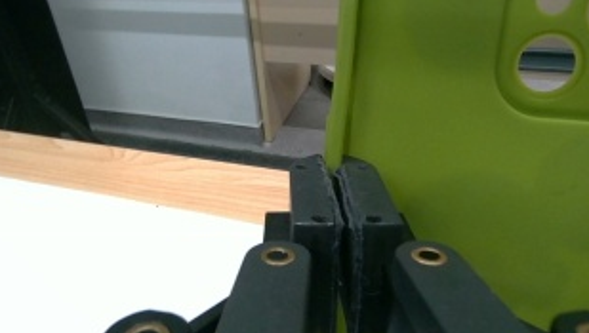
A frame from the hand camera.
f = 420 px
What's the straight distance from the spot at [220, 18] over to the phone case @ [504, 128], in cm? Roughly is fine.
Looks like 135cm.

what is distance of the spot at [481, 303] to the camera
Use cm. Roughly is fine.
It's 6cm away.

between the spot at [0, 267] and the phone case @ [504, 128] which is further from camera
The spot at [0, 267].

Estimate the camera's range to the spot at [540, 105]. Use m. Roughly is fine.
Looks like 0.11m.

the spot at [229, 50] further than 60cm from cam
yes

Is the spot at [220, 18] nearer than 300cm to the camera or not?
yes

